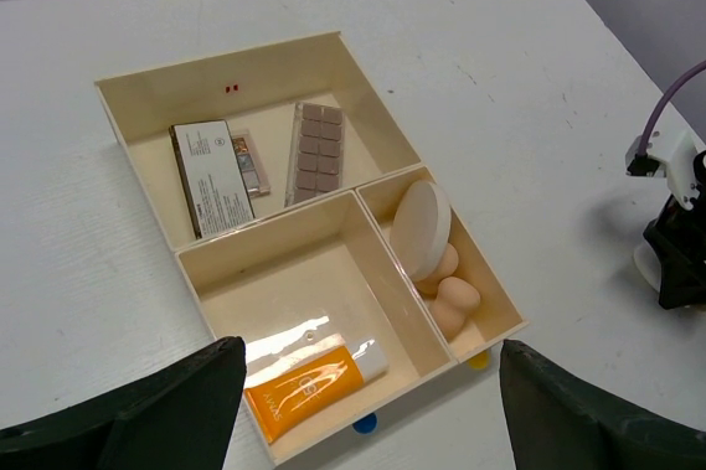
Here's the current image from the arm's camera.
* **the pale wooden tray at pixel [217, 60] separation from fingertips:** 38.3cm
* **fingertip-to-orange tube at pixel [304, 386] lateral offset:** left by 6.2cm
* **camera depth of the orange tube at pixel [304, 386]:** 38.9cm
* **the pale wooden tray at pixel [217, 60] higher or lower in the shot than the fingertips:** higher
